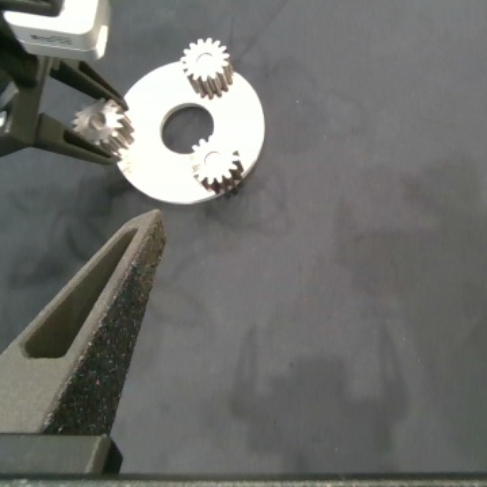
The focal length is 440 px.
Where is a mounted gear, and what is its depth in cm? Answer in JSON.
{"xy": [215, 167], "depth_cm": 35.0}
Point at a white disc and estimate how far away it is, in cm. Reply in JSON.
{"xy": [156, 168], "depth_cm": 38.3}
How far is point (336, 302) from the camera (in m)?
0.354
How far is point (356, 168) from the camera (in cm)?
37.7
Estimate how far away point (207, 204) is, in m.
0.379
